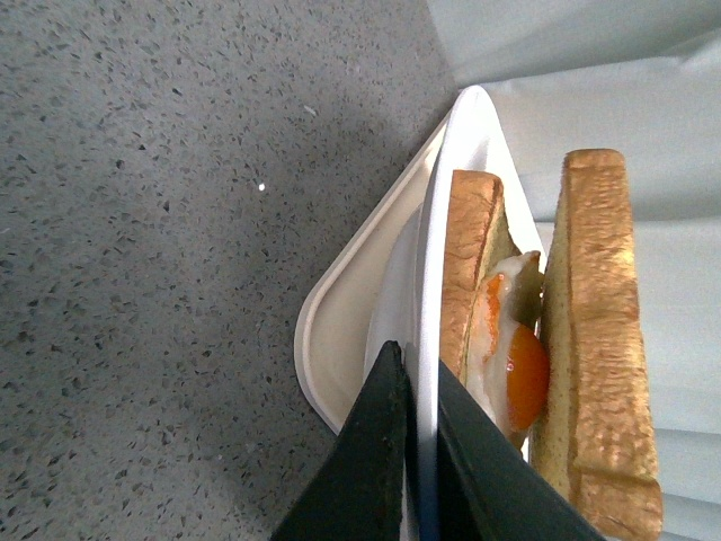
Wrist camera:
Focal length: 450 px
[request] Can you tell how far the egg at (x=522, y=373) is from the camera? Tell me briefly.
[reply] Close to 13.2 cm.
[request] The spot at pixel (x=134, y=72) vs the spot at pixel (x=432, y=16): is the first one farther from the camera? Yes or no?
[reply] No
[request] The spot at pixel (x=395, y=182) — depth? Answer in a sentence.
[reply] It's about 24.2 cm away.
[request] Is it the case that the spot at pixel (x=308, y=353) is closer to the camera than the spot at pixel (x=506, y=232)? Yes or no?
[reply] No
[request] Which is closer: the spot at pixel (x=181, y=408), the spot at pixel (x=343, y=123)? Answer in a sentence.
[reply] The spot at pixel (x=181, y=408) is the nearer one.
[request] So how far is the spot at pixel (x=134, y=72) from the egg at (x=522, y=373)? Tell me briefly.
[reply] ~15.1 cm
